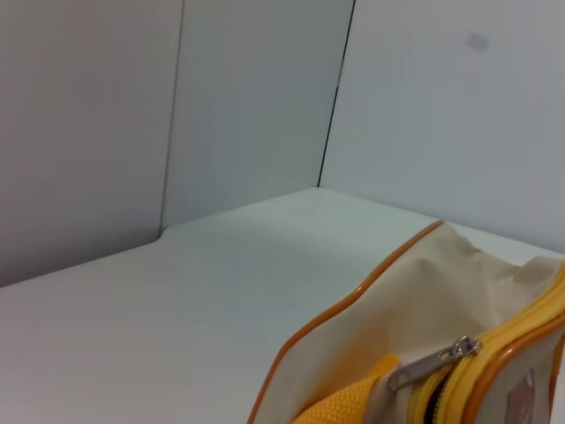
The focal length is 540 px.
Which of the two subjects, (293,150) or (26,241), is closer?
(26,241)

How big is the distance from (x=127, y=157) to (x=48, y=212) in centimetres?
9.5

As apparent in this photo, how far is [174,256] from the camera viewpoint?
0.528 metres

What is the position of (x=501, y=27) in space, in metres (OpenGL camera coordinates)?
(0.317, 0.263, -0.764)

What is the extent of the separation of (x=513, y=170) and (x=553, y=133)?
71mm

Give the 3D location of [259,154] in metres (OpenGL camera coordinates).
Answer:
(-0.024, 0.082, -0.726)

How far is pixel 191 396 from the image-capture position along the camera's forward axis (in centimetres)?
32.9

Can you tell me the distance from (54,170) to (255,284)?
199mm

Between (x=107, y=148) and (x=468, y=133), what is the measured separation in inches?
21.47

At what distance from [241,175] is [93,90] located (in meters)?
0.272

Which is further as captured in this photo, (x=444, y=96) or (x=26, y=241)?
(x=444, y=96)

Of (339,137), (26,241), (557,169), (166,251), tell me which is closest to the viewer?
(26,241)

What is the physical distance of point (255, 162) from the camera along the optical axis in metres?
0.725

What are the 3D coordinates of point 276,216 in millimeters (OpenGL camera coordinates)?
(0, -3, -712)

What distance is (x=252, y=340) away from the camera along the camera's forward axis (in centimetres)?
40.3

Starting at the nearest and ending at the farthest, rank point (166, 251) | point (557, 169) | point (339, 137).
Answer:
point (166, 251) → point (557, 169) → point (339, 137)

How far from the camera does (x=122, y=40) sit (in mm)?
471

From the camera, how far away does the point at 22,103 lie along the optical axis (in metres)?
0.406

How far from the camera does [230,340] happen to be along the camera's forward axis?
0.398 m

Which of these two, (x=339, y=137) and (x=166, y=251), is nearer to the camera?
(x=166, y=251)

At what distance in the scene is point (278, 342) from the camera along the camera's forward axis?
0.406 metres

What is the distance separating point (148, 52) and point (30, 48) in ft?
0.406

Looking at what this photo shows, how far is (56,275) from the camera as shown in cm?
45.0
